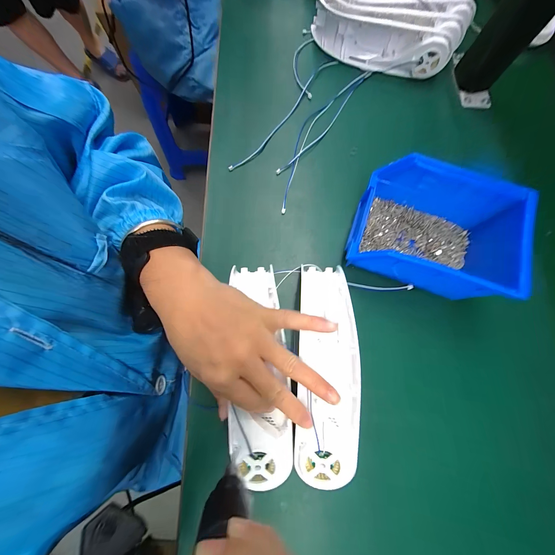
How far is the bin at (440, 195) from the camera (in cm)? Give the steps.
Endpoints: (358, 203), (533, 258)
Real span ≈ 18.4 cm
Apparent span = √((533 − 358)² + (258 − 203)²) = 183 px
Focal length ≈ 240 px
Distance from the camera = focal length × real span / apparent span = 240 × 18.4 / 183 = 24.1 cm
